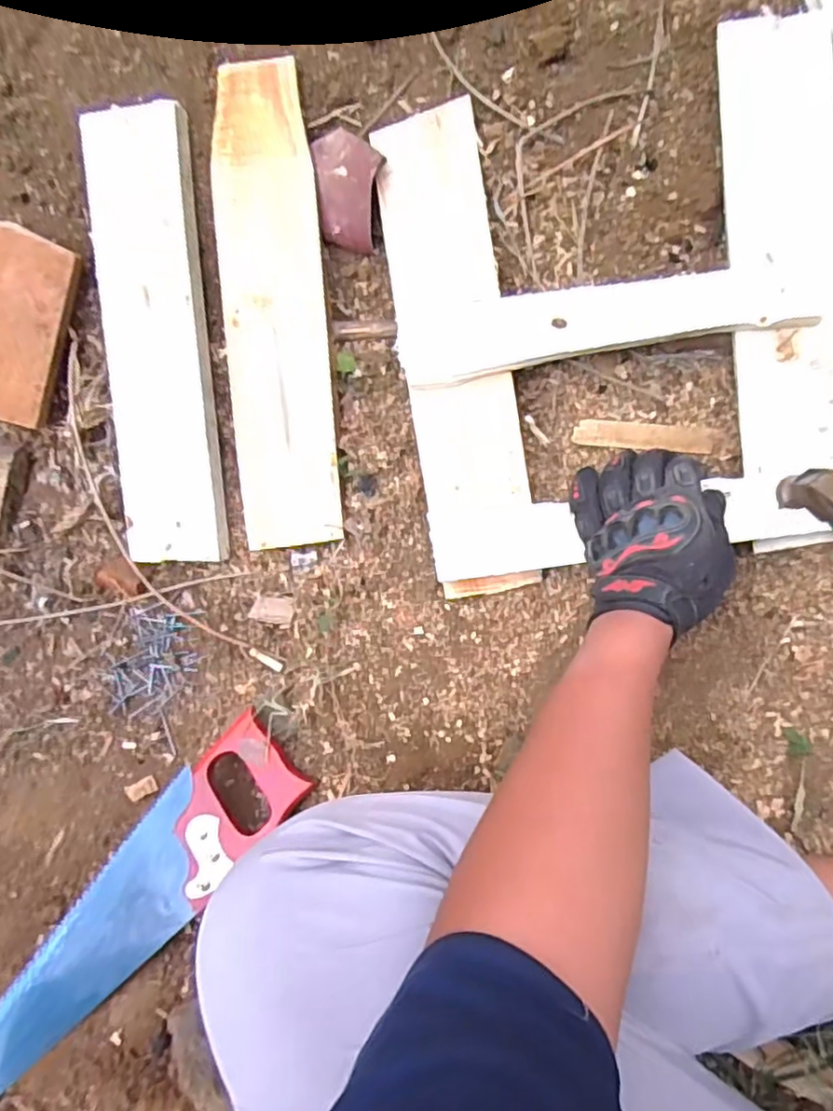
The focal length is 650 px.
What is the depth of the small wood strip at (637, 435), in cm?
56.5
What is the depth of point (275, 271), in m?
0.55
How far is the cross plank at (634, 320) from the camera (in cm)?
52.2
